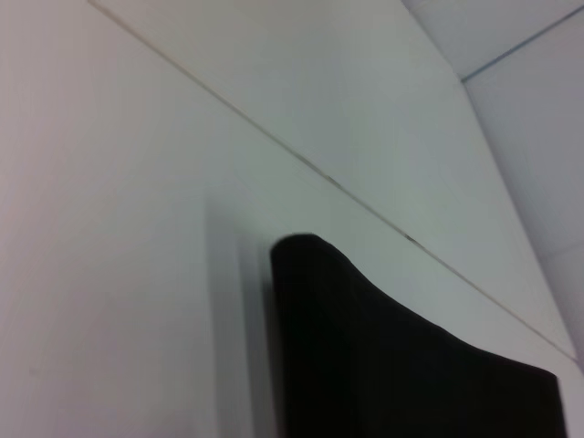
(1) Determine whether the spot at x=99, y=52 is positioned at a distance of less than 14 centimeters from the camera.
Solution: no
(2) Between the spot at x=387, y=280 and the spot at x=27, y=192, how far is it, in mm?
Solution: ~248 millimeters
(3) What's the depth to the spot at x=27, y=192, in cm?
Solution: Depth: 18.1 centimeters.
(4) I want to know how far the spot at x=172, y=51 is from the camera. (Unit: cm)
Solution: The depth is 29.3 centimeters.
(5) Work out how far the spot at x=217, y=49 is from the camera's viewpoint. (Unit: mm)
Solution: Its depth is about 335 millimeters.
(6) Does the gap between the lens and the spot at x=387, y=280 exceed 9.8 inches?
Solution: yes
